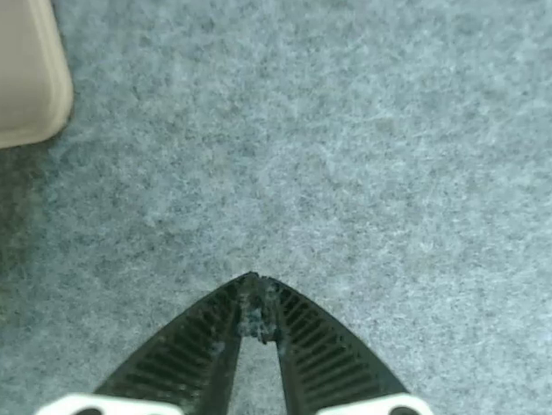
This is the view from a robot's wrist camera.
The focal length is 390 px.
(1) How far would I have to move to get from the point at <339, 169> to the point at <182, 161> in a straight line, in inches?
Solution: 2.2 in.
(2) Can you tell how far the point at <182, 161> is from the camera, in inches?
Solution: 5.6 in.
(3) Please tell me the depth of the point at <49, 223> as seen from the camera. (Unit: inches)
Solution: 6.0 in.
